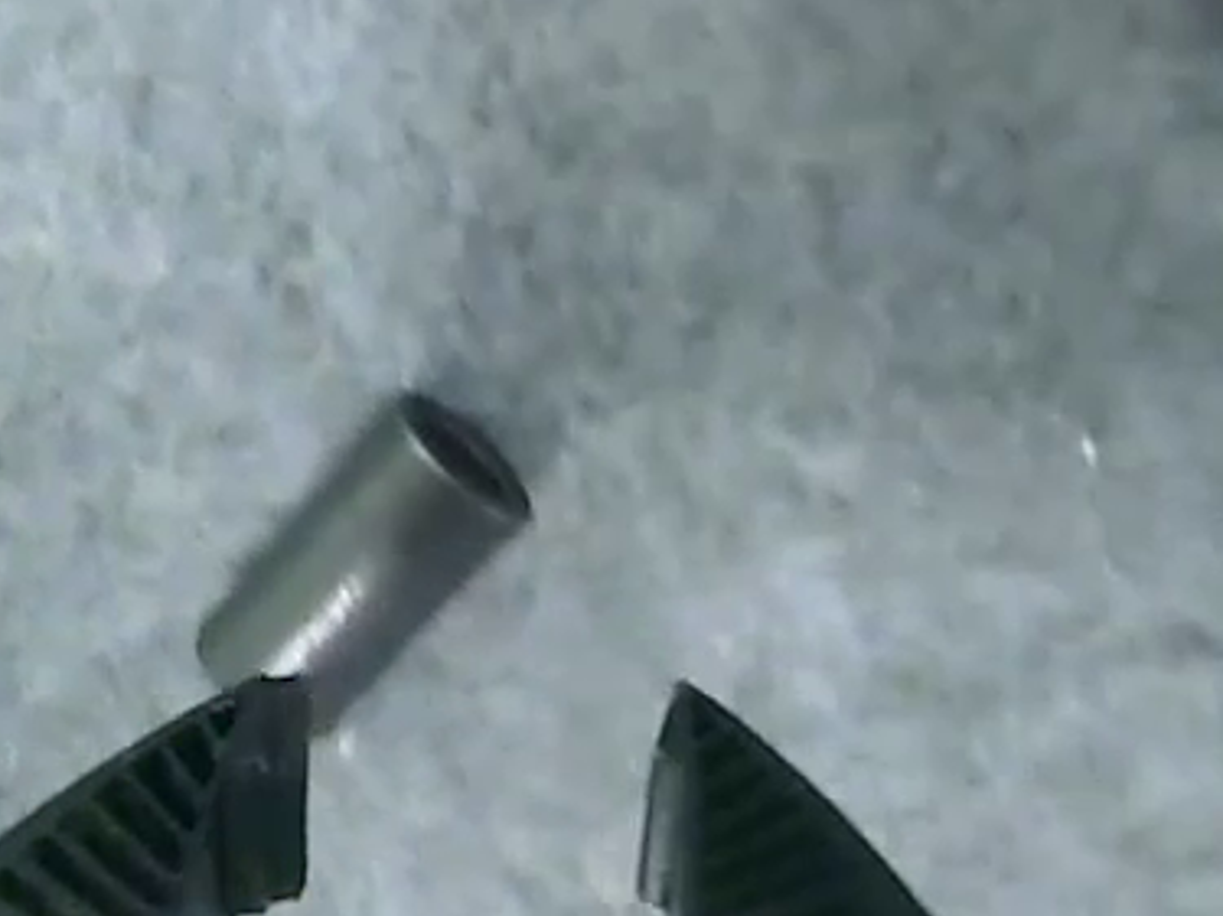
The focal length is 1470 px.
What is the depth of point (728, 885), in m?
0.103
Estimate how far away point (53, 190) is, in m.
0.147
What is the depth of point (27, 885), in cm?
10.1
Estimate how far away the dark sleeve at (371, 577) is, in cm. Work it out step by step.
True size ≈ 1.7 cm
Edge pixels: (296, 506), (421, 624)
Size in pixels = √((421 − 296)² + (624 − 506)²) = 172 px
Distance = focal length × true size / size in pixels = 1470 × 1.7 / 172 = 14.5 cm
